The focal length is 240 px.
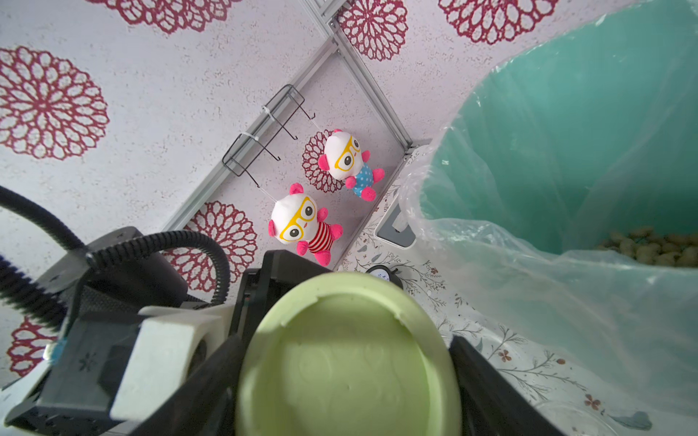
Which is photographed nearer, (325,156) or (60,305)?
(60,305)

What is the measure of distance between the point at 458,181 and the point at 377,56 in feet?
1.81

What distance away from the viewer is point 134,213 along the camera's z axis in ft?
1.66

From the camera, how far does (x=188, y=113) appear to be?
53.1cm

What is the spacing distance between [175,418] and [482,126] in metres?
0.30

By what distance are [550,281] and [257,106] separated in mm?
640

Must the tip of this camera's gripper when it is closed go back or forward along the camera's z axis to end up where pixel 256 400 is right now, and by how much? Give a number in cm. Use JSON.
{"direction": "back", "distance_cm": 1.7}

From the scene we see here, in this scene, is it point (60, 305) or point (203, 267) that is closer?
point (60, 305)

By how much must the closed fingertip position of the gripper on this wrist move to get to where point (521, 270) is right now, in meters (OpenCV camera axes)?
(0.092, -0.023, 0.033)

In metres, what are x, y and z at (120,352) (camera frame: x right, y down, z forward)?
(-0.076, 0.044, 0.082)

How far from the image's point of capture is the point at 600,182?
0.26 m

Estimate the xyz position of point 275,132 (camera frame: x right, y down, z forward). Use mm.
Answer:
(-178, -189, 614)

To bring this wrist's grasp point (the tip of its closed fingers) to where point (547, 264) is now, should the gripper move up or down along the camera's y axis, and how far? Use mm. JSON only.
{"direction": "up", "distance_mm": 27}

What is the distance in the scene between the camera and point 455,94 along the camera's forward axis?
1.968 feet

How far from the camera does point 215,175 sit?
1.812ft

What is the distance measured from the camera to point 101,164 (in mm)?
469

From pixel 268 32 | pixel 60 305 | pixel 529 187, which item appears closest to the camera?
pixel 60 305

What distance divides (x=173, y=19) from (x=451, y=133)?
1.967 feet

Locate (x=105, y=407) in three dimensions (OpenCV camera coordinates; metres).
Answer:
(-0.076, 0.057, 0.077)

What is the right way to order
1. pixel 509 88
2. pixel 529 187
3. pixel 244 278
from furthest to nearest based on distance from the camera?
pixel 529 187, pixel 509 88, pixel 244 278

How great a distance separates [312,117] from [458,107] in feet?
1.60

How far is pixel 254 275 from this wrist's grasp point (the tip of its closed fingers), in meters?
0.09

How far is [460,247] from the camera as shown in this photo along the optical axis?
0.15 metres

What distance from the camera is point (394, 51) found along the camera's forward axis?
610 mm

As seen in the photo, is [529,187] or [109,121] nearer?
[529,187]

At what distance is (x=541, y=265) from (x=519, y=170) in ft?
0.69

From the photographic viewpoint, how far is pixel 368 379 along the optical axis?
0.08m
